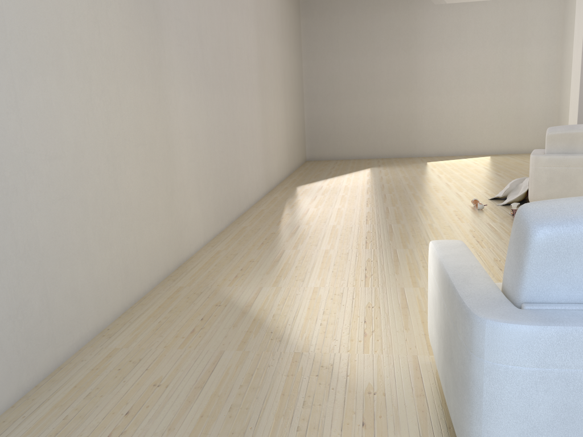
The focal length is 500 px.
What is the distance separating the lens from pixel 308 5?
11.0 meters

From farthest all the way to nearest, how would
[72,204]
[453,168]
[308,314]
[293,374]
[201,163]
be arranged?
1. [453,168]
2. [201,163]
3. [308,314]
4. [72,204]
5. [293,374]

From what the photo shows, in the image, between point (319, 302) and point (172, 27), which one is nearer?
point (319, 302)

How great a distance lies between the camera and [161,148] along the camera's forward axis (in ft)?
11.6

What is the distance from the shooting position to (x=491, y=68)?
10.7m

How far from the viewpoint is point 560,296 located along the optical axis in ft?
4.31

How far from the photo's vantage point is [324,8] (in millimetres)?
10927

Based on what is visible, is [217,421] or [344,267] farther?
[344,267]

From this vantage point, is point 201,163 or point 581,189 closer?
point 201,163

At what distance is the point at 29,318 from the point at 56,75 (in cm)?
111

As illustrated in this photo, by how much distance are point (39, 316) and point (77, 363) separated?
0.31 meters

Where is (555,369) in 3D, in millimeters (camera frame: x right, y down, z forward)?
(642, 368, 1229)

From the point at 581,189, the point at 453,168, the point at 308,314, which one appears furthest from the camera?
the point at 453,168

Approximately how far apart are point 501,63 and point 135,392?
10.7 meters

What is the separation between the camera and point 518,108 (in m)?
10.8

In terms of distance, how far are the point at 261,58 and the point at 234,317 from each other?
4893 millimetres

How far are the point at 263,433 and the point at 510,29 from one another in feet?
35.8

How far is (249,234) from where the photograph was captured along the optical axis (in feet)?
15.5

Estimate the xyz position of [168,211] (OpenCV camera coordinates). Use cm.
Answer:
(-89, -5, 364)

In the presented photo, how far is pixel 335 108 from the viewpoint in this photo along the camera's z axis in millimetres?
11336

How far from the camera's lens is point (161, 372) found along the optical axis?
2234 millimetres

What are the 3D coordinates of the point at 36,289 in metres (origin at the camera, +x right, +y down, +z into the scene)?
(-1.11, 0.31, 2.19)

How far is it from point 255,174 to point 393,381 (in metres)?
4.63
